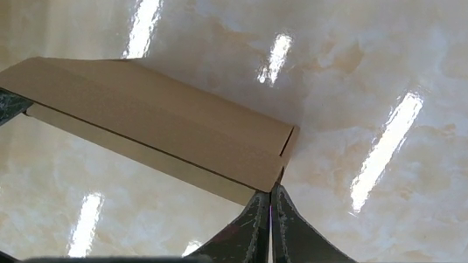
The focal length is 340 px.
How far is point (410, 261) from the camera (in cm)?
24.8
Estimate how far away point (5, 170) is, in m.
0.278
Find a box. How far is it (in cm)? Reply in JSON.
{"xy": [185, 132], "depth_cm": 14.9}
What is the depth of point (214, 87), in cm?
23.3
